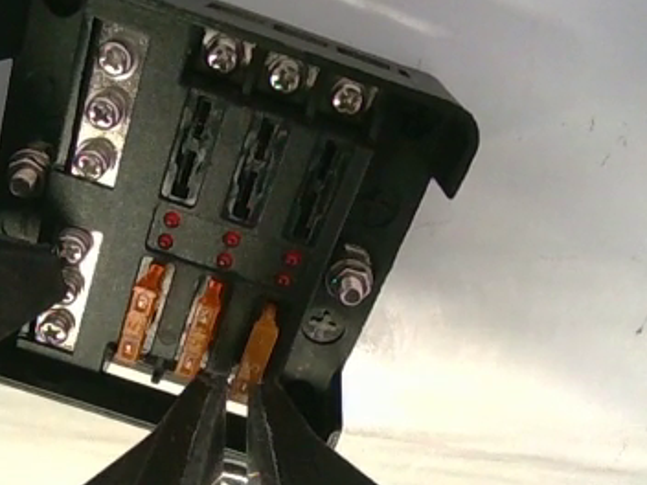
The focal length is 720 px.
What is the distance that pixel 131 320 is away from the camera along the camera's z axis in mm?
141

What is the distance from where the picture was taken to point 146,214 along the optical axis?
0.139 meters

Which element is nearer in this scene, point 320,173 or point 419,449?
point 320,173

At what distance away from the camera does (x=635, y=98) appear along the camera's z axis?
157 mm

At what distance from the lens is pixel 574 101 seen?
0.516 feet

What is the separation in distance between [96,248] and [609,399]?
0.130 meters

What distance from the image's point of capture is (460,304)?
0.574ft

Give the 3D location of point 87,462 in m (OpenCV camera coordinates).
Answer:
(-0.067, 0.062, 0.195)

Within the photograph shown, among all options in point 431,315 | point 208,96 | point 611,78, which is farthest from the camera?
point 431,315

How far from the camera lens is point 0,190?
0.486ft

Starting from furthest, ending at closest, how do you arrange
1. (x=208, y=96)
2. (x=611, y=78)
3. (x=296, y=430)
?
(x=611, y=78), (x=208, y=96), (x=296, y=430)

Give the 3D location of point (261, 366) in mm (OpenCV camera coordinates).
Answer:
(-13, 26, 150)

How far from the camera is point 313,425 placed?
0.155 meters

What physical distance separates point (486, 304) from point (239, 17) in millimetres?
88

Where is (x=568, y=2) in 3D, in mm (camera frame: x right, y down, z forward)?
(47, -46, 150)

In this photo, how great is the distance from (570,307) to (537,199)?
0.095ft

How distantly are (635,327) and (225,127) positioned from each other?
0.110 metres

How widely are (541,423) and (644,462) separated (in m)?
0.030

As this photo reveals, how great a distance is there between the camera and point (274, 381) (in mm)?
152

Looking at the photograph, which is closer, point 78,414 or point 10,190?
point 10,190

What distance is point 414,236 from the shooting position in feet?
0.553

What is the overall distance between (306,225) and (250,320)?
0.079ft
